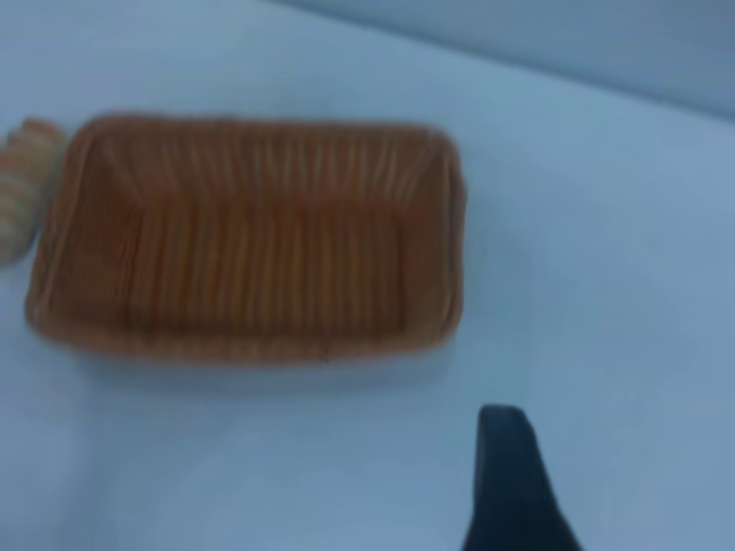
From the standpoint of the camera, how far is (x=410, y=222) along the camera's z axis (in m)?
0.57

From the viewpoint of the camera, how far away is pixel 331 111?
64.5cm

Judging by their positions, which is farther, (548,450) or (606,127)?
(606,127)

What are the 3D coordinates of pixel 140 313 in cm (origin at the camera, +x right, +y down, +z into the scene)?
(-17.1, 2.5, 54.3)

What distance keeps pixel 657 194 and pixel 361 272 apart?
0.27 m

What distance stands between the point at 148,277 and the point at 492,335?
0.28 metres

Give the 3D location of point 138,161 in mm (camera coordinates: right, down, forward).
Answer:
(-176, -95, 553)

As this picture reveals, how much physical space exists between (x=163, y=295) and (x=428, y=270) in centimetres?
21.0

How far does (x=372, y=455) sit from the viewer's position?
50.4 centimetres

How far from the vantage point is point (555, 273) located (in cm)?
57.5

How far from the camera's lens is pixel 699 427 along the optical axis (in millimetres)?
518

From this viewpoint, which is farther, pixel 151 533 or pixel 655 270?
pixel 655 270

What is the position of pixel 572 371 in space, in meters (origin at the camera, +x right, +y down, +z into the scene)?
(0.161, 0.069, 0.536)

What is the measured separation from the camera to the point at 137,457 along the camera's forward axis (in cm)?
50.0

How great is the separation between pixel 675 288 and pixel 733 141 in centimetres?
17.0

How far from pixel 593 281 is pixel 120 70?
469mm

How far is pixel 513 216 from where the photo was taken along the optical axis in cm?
60.0

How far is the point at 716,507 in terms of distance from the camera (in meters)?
0.49

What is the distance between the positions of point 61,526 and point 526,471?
0.46 m

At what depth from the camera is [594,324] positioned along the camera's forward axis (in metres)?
0.56

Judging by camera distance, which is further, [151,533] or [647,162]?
[647,162]
